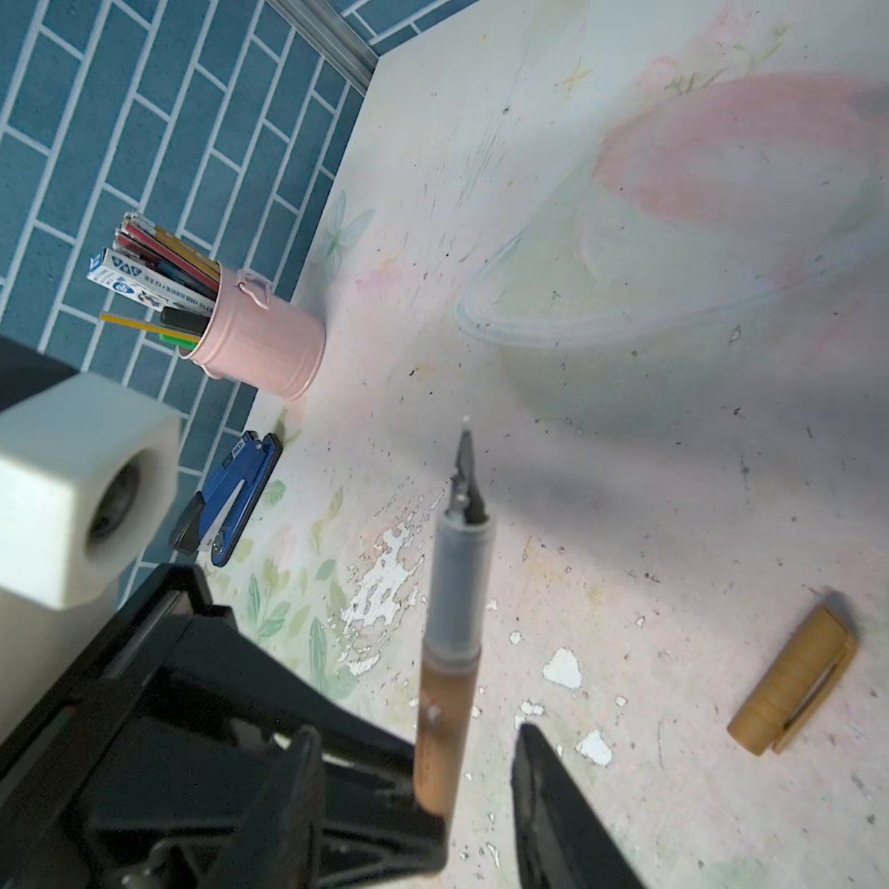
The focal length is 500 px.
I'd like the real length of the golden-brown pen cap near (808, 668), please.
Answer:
56 mm
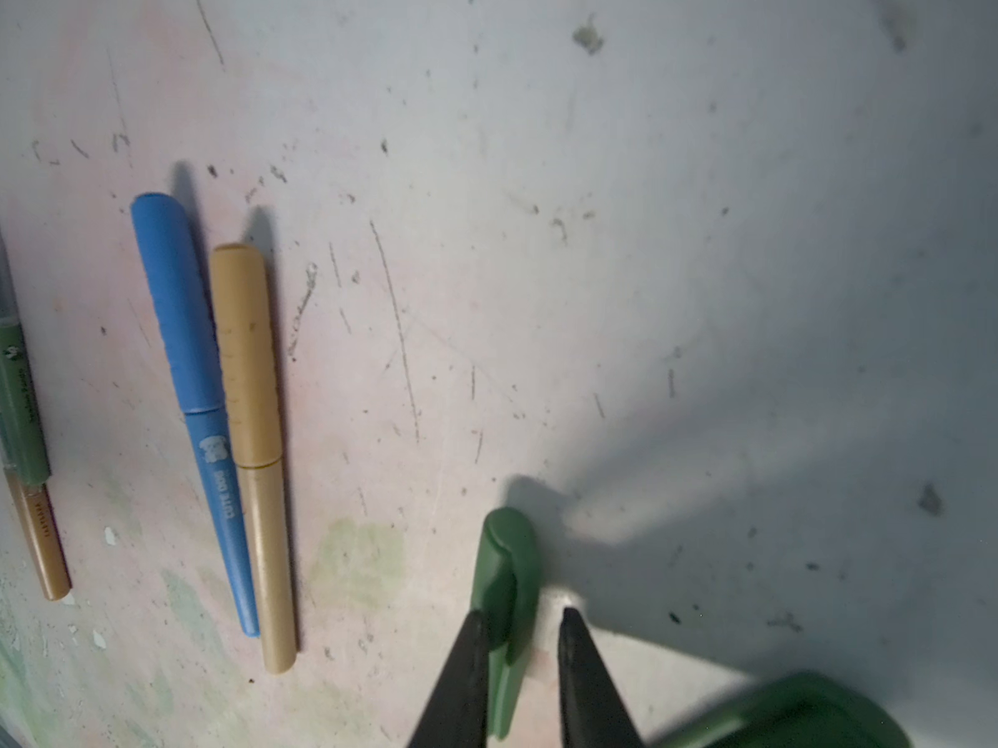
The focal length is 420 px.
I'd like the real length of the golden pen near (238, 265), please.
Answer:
138 mm
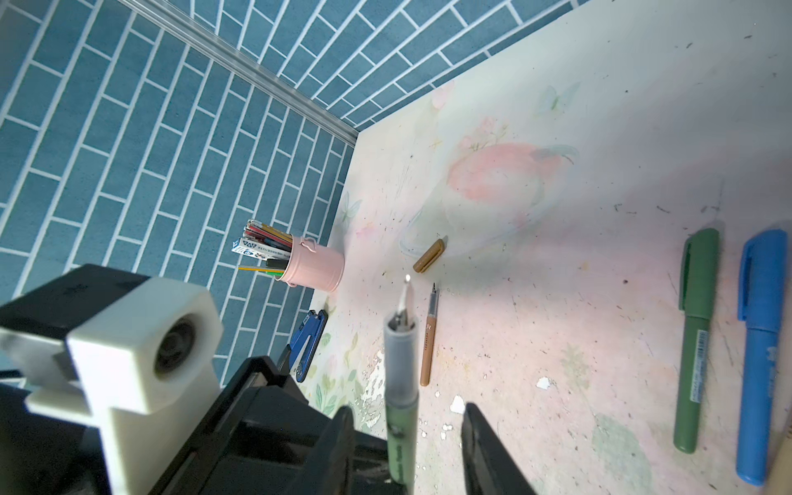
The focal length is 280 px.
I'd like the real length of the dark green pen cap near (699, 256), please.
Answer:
58 mm
